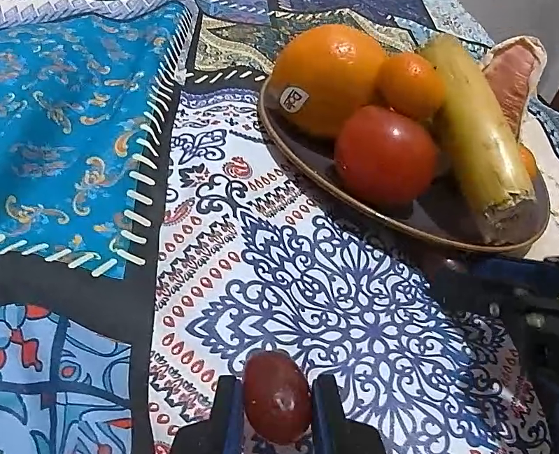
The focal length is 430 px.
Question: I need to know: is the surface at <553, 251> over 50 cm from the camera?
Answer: Nope.

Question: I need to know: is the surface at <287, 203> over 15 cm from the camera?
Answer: Yep.

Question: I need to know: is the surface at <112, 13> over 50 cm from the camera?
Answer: Nope.

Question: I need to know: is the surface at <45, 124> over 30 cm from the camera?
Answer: Nope.

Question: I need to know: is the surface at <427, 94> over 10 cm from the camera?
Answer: Yep.

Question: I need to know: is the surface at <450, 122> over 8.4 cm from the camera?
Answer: Yep.

